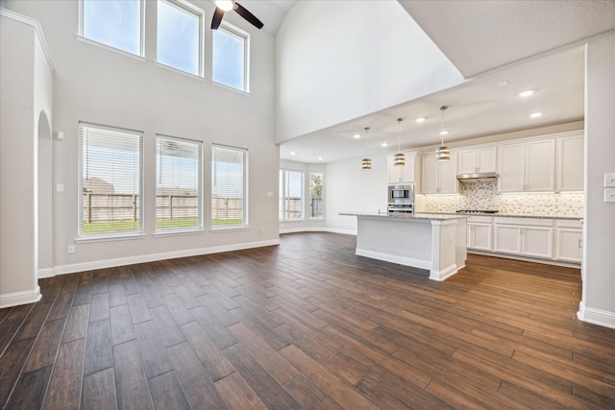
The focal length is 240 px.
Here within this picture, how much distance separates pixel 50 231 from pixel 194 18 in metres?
4.99

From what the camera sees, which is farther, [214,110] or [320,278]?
[214,110]

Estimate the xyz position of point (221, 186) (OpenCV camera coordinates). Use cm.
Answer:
(-202, -43, 570)

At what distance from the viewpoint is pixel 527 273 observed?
409 centimetres

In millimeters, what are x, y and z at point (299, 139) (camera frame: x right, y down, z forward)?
(-207, -1659, 6172)

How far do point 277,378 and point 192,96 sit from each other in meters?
5.45

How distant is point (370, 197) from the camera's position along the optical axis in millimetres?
8273

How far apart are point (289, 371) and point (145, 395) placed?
873 mm

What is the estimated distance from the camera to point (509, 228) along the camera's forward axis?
504cm

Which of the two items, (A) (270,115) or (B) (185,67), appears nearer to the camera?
(B) (185,67)

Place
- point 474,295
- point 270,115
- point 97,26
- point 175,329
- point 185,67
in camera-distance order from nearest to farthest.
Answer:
point 175,329 < point 474,295 < point 97,26 < point 185,67 < point 270,115

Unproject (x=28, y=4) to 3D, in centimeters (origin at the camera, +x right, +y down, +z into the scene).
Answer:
(-413, -297, 360)

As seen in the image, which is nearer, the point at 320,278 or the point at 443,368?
the point at 443,368

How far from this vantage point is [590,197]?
2.36 meters

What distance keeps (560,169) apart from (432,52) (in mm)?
3674

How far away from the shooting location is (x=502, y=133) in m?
5.54

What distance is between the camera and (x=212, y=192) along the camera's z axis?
18.2ft

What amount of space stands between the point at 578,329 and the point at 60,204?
6.70 m

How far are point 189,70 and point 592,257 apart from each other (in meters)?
6.92

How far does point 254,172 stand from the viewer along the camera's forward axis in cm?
617

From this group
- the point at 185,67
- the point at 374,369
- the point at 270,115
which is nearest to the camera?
the point at 374,369

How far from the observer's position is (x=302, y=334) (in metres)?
2.13

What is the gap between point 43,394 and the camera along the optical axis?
1.46m
